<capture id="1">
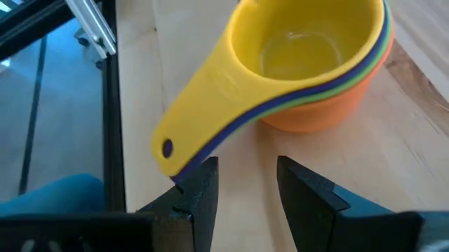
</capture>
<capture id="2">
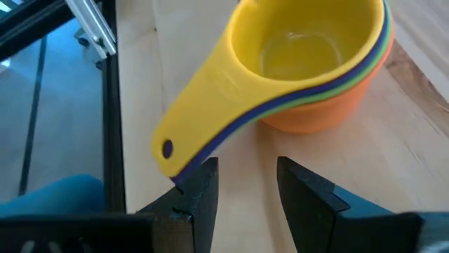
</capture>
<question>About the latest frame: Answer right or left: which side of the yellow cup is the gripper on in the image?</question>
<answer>left</answer>
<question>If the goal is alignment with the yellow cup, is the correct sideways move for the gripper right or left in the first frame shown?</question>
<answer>right</answer>
